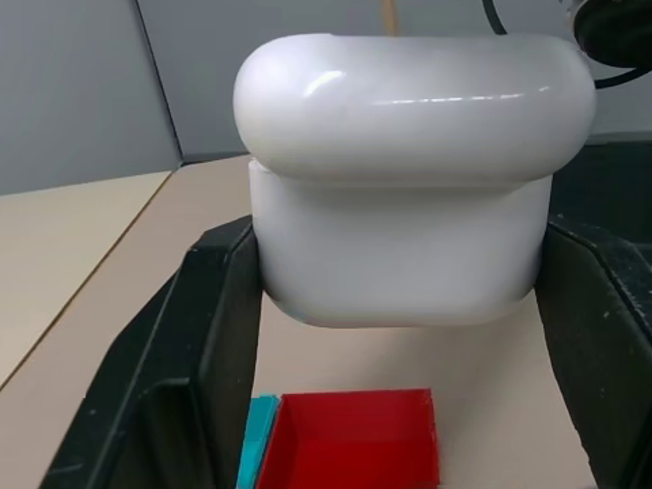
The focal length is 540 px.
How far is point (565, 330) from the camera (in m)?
0.082
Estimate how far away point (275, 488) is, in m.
0.229
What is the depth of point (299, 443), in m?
0.259
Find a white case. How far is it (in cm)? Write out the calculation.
Pixel: (412, 196)
Edge pixels: (250, 180), (550, 180)
Span in the image = 550 - 250 = 300 px
Real span ~ 4.7 cm
Depth = focal length * real span / span in the image = 540 * 4.7 / 300 = 8.5 cm
